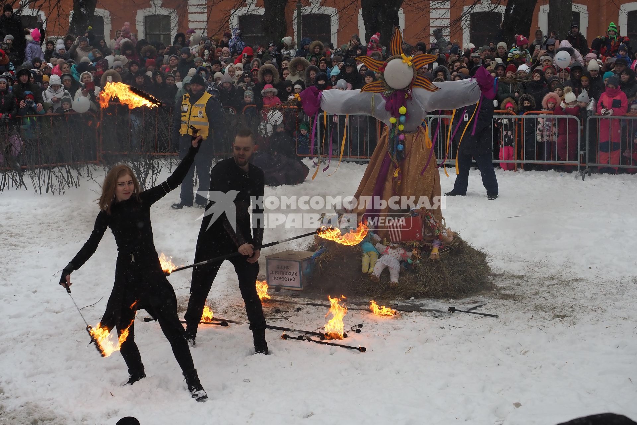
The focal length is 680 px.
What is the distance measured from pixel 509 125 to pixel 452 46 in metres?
4.82

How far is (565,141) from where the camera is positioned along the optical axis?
11.7m

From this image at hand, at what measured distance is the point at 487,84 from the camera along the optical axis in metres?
7.17

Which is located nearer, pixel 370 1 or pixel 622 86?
pixel 622 86

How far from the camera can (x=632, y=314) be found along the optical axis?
6.49 metres

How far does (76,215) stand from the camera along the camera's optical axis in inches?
381

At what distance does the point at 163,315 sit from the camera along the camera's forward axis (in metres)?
4.98

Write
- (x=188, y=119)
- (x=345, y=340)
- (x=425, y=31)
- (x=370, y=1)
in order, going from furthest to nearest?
(x=425, y=31), (x=370, y=1), (x=188, y=119), (x=345, y=340)

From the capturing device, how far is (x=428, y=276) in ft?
24.0

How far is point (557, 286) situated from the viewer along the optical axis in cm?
752

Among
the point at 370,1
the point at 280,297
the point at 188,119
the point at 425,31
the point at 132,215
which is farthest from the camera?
the point at 425,31

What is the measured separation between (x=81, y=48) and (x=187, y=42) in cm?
303

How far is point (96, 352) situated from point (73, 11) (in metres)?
17.1

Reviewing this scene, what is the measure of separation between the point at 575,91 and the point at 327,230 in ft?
24.4

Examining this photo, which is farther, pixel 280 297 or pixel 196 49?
pixel 196 49

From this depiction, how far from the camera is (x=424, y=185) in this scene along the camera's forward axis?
24.7 ft

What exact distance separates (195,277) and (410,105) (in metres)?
3.10

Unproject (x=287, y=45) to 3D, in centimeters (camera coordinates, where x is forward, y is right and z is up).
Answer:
(1652, -75, 403)

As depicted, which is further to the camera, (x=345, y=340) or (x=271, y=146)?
(x=271, y=146)

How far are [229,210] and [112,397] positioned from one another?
170cm

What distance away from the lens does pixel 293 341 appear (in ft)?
19.7

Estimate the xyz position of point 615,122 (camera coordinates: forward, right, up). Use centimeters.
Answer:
(1135, 495, 149)

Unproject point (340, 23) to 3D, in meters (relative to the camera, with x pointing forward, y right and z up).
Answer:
(23.66, 0.75, 6.54)
